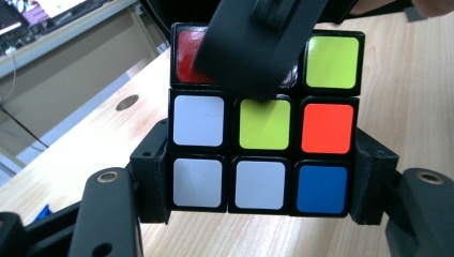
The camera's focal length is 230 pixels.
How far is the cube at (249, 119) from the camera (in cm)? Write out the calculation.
Actual size ≈ 6.3 cm
Endpoints: (169, 116), (356, 125)
Apparent size = sqrt((356 - 169)^2 + (125 - 116)^2) = 187 px
Distance from the camera = focal length * actual size / apparent size = 230 * 6.3 / 187 = 7.7 cm
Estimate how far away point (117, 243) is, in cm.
4.8
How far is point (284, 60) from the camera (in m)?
0.07
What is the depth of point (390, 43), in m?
0.30
